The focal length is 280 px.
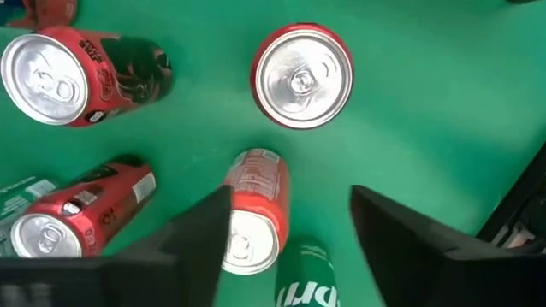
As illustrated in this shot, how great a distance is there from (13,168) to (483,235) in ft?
1.834

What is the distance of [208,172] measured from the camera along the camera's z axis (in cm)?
31.7

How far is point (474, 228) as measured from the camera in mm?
318

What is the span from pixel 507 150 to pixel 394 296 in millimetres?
296

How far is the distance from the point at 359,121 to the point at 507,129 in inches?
5.84

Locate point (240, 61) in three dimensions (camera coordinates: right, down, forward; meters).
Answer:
(-0.033, -0.091, 0.275)

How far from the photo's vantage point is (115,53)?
0.616 ft

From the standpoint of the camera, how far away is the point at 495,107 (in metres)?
0.272

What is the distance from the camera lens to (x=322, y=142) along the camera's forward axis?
0.974 feet

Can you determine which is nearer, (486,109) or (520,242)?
(486,109)

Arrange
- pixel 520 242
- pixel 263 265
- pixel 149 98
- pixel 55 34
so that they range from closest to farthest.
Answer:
1. pixel 55 34
2. pixel 263 265
3. pixel 149 98
4. pixel 520 242

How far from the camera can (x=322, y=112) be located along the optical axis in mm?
161

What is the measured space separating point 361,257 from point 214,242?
30.8 centimetres

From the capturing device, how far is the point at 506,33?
0.250 metres

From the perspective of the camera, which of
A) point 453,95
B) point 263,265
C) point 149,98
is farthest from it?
point 453,95

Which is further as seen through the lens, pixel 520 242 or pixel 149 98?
pixel 520 242

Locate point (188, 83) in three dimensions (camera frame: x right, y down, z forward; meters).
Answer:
(-0.087, -0.072, 0.285)

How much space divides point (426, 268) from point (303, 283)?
0.224 metres

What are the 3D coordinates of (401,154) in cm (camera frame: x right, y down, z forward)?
(13.7, 0.1, 29.5)

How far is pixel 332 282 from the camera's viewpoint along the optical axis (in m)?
0.281

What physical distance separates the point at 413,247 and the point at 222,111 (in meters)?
0.250

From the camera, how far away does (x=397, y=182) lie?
12.05 inches

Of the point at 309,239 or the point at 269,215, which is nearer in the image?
the point at 269,215
